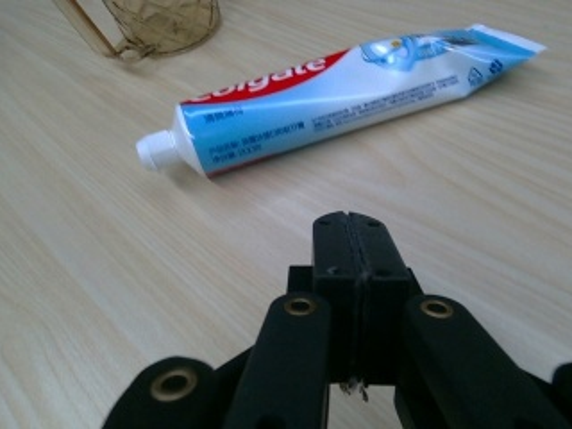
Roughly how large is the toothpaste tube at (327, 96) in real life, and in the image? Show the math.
True span ≈ 20.5 cm
Edge pixels: (137, 155), (520, 37)
Apparent span = √((520 − 137)² + (155 − 37)²) = 401 px
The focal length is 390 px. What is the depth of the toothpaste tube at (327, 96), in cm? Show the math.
Depth = focal length × true span ÷ apparent span = 390 × 20.5 ÷ 401 = 19.9 cm
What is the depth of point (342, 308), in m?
0.077
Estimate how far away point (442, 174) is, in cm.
18.5
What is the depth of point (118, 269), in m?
0.180
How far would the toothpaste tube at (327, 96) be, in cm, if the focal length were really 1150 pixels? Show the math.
Depth = focal length × true span ÷ apparent span = 1150 × 20.5 ÷ 401 = 58.8 cm
